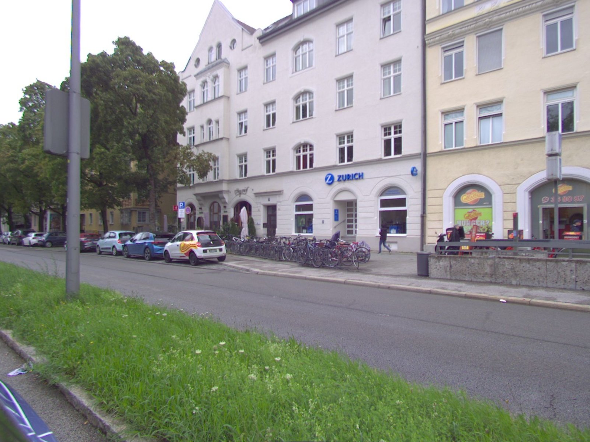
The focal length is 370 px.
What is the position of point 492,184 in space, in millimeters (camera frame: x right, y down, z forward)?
(9421, -1711, 17285)

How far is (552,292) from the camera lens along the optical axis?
8.28 meters

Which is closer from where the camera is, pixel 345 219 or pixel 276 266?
pixel 276 266

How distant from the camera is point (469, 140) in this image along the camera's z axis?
17996mm

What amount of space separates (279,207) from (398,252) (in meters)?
10.0

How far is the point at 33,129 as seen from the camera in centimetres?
3966

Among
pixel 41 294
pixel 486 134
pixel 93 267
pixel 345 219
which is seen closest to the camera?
pixel 41 294

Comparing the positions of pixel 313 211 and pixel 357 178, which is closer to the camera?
pixel 357 178

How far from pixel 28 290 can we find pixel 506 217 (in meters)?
17.8

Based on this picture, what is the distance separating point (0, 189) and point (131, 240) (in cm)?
3490

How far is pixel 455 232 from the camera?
16173 mm

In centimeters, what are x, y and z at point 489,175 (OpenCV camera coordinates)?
(934, -213, 1737)

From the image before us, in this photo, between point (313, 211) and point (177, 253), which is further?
point (313, 211)

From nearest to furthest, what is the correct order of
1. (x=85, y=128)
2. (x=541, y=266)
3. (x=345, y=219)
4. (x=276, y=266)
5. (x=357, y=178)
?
(x=85, y=128) < (x=541, y=266) < (x=276, y=266) < (x=357, y=178) < (x=345, y=219)

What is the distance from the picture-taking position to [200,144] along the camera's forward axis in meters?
33.7

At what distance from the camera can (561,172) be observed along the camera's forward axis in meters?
11.6

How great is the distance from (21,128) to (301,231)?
29.8m

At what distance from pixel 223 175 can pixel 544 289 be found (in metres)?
26.1

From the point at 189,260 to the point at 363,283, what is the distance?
9435 millimetres

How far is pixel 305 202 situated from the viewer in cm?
2567

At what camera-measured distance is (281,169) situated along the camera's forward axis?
27.1 meters

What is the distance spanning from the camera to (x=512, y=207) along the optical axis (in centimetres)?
1669

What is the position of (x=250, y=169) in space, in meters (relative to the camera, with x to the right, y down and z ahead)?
(-3.53, -3.96, 29.49)
